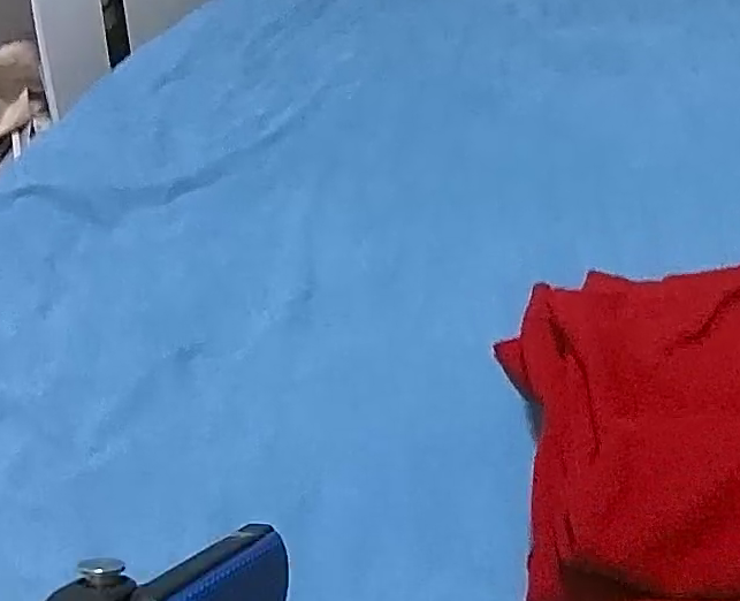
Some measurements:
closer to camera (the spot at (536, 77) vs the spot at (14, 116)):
the spot at (536, 77)
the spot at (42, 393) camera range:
51.5 centimeters
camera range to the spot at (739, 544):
32.0 centimeters
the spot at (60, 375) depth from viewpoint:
53.0 centimeters
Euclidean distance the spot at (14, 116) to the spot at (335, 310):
86.3 centimeters
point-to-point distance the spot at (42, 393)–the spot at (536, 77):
62.4 centimeters
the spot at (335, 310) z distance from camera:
55.8 centimeters
